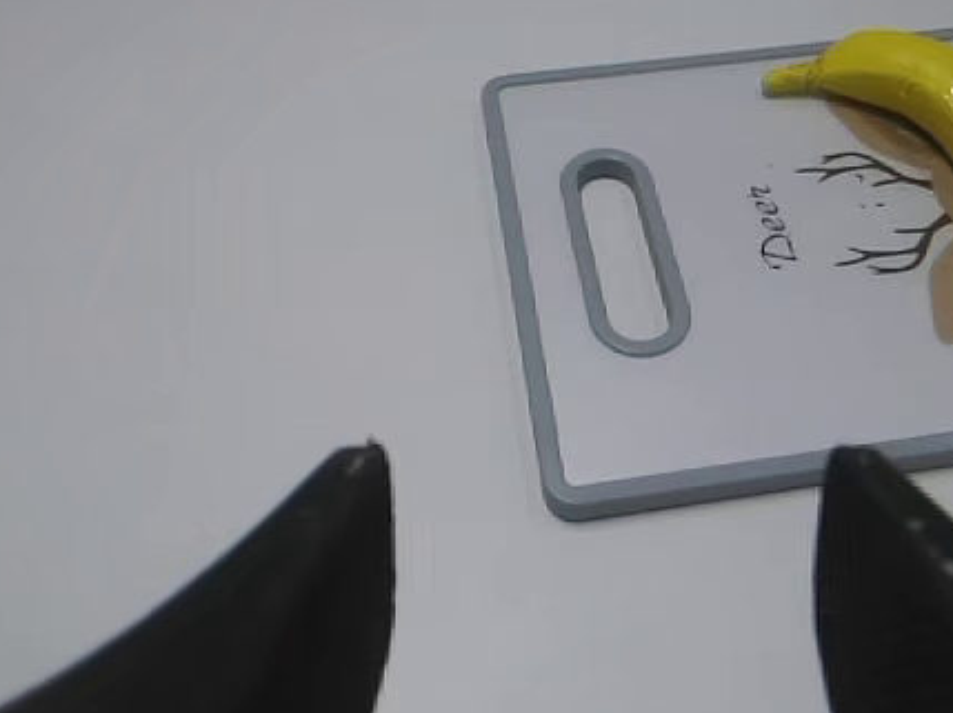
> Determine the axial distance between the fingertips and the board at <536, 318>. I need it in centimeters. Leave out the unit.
28
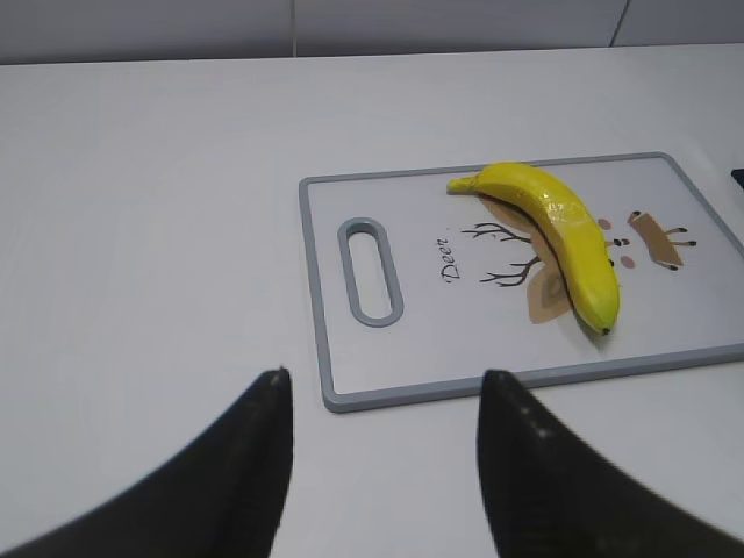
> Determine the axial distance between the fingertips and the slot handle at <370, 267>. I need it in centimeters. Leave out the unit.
32
